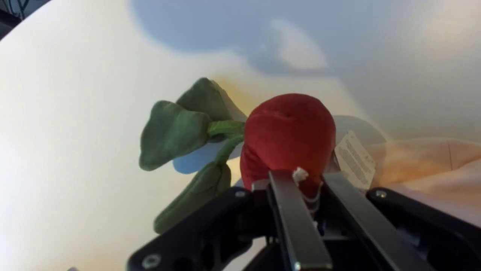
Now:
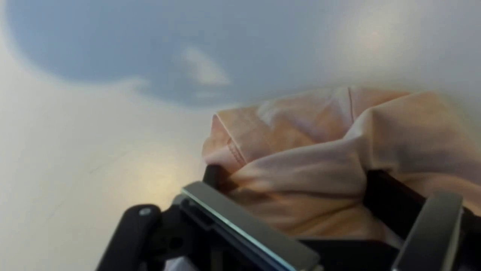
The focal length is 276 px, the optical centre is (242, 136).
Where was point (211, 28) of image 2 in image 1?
[324, 71]
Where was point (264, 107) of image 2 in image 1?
[370, 144]
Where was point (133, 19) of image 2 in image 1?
[257, 59]
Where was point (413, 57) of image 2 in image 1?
out of view
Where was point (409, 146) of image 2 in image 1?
out of view
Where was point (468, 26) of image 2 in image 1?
out of view
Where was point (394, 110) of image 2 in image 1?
out of view
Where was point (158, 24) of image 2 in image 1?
[278, 65]
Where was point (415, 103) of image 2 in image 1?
out of view
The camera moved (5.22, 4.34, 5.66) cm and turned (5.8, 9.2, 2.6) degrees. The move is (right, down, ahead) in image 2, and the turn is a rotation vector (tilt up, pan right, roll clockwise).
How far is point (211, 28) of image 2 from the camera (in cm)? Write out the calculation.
Same point in image 1: (324, 71)
Lens distortion: small
Without the rotation = (324, 71) rotated by (-5.8, -9.2, -2.6) degrees = (274, 99)
Disparity in y = 99 − 28 = 71 px
Pixels from centre = 99 − 136 = -37 px
Depth = (focal length × move down − pixels from centre × move ahead) ÷ disparity = (276 × 4.34 − (-37) × 5.66) ÷ 71 = (1197.84 − (-209.42)) ÷ 71 = 1407.26 ÷ 71 = 19.8 cm
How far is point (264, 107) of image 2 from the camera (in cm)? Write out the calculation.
Same point in image 1: (370, 144)
Lens distortion: small
Without the rotation = (370, 144) rotated by (-5.8, -9.2, -2.6) degrees = (321, 166)
Disparity in y = 166 − 107 = 59 px
Pixels from centre = 166 − 136 = 30 px
Depth = (focal length × move down − pixels from centre × move ahead) ÷ disparity = (276 × 4.34 − 30 × 5.66) ÷ 59 = (1197.84 − 169.8) ÷ 59 = 1028.04 ÷ 59 = 17.4 cm
